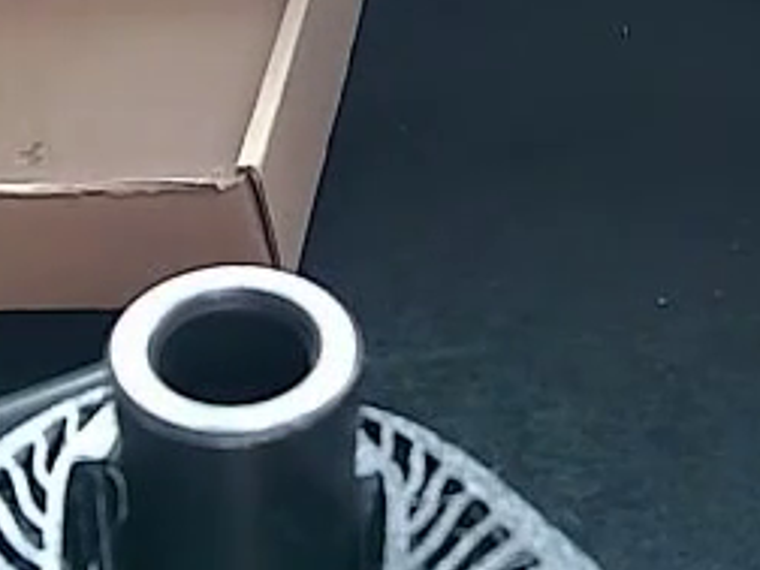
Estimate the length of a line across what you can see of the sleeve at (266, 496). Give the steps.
Real size: about 2.0 cm
Edges: (124, 499), (362, 495)
Size in pixels = sqrt((362 - 124)^2 + (499 - 495)^2) = 238 px
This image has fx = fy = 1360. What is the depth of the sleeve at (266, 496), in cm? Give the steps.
Depth = focal length * real size / size in pixels = 1360 * 2.0 / 238 = 11.4 cm
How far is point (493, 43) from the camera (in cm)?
37.0
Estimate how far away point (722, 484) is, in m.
0.25
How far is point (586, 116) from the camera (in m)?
0.34
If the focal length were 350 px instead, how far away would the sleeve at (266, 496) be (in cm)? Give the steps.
Depth = focal length * real size / size in pixels = 350 * 2.0 / 238 = 2.9 cm
